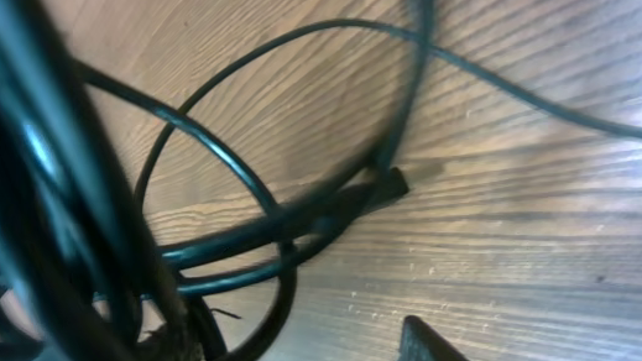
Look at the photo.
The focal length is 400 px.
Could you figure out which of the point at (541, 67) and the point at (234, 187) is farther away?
The point at (234, 187).
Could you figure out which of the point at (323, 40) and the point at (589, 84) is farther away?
The point at (323, 40).
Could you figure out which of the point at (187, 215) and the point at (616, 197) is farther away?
The point at (187, 215).
